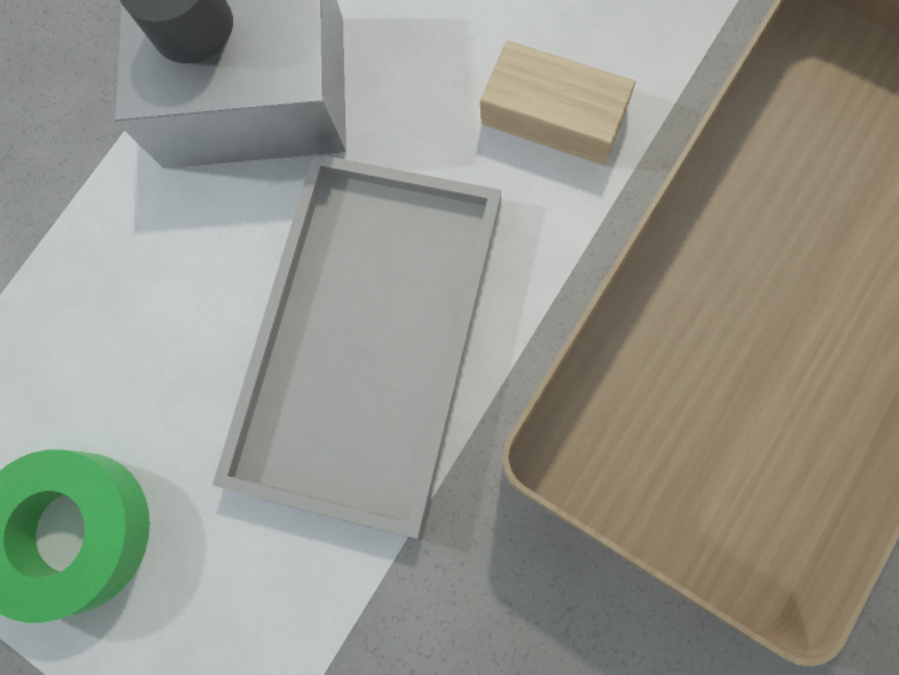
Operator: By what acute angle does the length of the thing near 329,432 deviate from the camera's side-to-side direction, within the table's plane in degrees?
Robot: 76 deg
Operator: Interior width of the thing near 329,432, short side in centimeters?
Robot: 7.3 centimetres
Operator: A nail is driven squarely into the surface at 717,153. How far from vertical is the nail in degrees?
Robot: 0 deg
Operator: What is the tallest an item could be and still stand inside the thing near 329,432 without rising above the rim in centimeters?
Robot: 0.8 centimetres
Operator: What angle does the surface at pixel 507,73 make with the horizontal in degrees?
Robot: 0 deg
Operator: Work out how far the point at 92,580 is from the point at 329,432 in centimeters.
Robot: 10.2 centimetres
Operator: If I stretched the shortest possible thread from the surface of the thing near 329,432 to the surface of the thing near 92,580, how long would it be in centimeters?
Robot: 3.2 centimetres
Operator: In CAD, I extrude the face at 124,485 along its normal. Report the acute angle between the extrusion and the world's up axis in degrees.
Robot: 89 deg
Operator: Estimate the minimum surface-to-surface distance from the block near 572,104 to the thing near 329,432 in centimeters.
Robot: 3.1 centimetres
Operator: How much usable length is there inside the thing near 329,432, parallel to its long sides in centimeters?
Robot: 13.3 centimetres
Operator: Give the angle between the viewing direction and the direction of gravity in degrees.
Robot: 13 deg
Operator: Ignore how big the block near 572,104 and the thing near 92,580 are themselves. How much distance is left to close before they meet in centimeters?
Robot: 20.9 centimetres
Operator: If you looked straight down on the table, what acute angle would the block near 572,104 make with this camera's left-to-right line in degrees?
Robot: 23 deg
